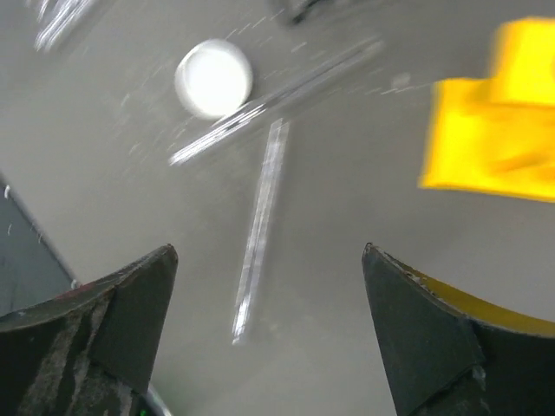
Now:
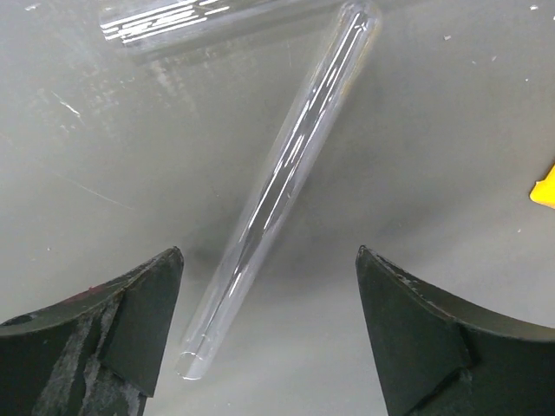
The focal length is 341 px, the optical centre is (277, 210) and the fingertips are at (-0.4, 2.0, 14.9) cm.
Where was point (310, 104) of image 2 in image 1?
[265, 173]
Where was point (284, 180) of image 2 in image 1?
[261, 212]
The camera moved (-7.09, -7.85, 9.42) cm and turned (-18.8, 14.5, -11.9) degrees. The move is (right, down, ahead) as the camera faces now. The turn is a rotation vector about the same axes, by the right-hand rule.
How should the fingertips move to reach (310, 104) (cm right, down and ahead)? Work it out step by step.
Match in image 1: (265, 173)
Lens distortion: small
Corrected for the turn = (265, 173) rotated by (18.8, -14.5, 11.9) degrees = (192, 35)
Shift in x = 192 - 310 = -118 px
Pixels from centre = 192 - 277 = -85 px
Depth = (focal length * move right - pixels from centre * move ahead) / shift = (341 * (-7.09) - (-85) * 9.42) / (-118) = (-2417.69 - (-800.7)) / (-118) = -1616.99 / (-118) = 13.7 cm
Right of the camera = (x - centre x) * depth / focal length = (310 - 277) * 13.7 / 341 = 1.3 cm
Down from the camera = (y - centre y) * depth / focal length = (104 - 210) * 13.7 / 341 = -4.3 cm
Offset = (right, down, depth) - fingertips = (1.3, -4.3, 13.7) - (-0.4, 2.0, 14.9) = (1.7, -6.3, -1.2) cm
Between the fingers? no
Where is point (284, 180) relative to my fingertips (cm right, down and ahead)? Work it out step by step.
Match in image 1: (261, 212)
Lens distortion: small
Corrected for the turn = (261, 212) rotated by (18.8, -14.5, 11.9) degrees = (180, 80)
Shift in x = 180 - 284 = -104 px
Pixels from centre = 180 - 277 = -97 px
Depth = (focal length * move right - pixels from centre * move ahead) / shift = (341 * (-7.09) - (-97) * 9.42) / (-104) = (-2417.69 - (-913.74)) / (-104) = -1503.95 / (-104) = 14.5 cm
Right of the camera = (x - centre x) * depth / focal length = (284 - 277) * 14.5 / 341 = 0.3 cm
Down from the camera = (y - centre y) * depth / focal length = (180 - 210) * 14.5 / 341 = -1.3 cm
Offset = (right, down, depth) - fingertips = (0.3, -1.3, 14.5) - (-0.4, 2.0, 14.9) = (0.7, -3.3, -0.4) cm
Between the fingers? no
